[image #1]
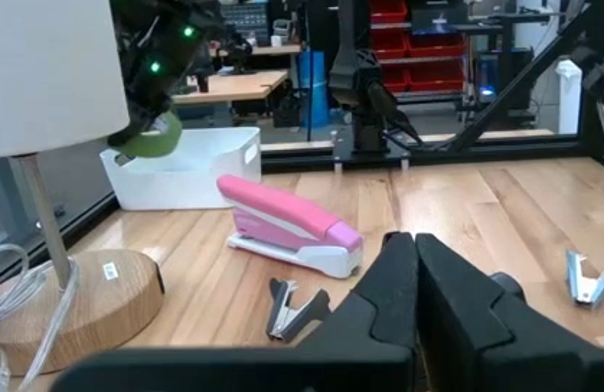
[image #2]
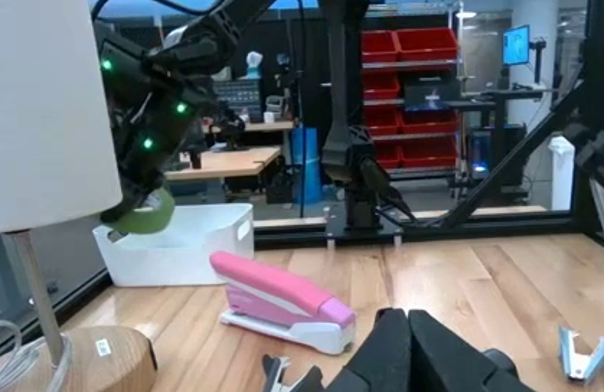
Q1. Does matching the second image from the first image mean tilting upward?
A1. yes

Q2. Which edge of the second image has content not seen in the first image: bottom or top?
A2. top

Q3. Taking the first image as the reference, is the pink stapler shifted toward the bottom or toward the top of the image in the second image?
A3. toward the bottom

